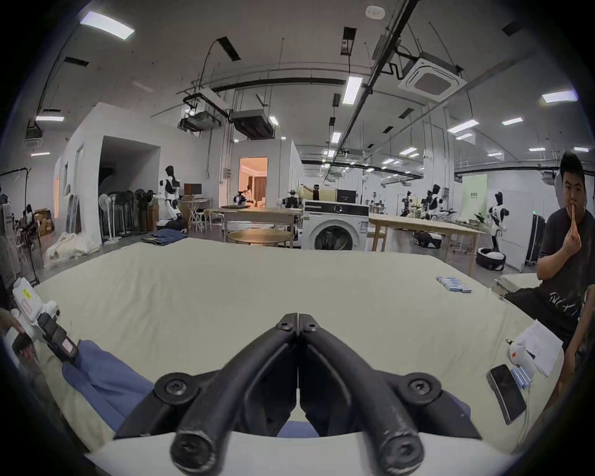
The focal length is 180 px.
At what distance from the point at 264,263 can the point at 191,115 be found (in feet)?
19.59

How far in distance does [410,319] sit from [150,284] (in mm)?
811

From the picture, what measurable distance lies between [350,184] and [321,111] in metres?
3.78

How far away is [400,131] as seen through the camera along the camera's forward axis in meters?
5.74

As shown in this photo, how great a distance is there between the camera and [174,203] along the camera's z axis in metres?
3.18

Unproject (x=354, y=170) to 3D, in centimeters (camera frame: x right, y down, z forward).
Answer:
(266.4, -313.9, 755.8)

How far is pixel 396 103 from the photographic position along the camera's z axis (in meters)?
4.88

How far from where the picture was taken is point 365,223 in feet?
4.79

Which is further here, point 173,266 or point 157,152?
point 157,152

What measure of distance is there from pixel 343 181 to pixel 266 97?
198.46 inches

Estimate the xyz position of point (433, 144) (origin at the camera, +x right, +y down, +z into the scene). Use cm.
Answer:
(494.2, -341.7, 456.2)

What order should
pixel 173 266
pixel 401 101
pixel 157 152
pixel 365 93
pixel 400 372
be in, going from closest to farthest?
pixel 400 372
pixel 173 266
pixel 365 93
pixel 157 152
pixel 401 101

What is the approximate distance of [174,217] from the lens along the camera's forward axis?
317.4 centimetres

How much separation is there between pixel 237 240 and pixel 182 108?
6.05 metres

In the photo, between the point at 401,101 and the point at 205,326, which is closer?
the point at 205,326

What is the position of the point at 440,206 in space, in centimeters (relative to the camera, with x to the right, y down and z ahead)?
(330.0, -72.0, 316.5)

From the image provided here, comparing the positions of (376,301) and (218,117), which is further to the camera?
(218,117)

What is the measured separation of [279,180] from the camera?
20.202 feet

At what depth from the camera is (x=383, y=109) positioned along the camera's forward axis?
5.65 meters

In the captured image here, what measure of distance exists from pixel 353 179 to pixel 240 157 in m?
5.03

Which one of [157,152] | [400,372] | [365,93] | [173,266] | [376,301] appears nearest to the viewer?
[400,372]

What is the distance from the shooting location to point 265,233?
6.851 feet

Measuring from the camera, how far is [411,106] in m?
4.78
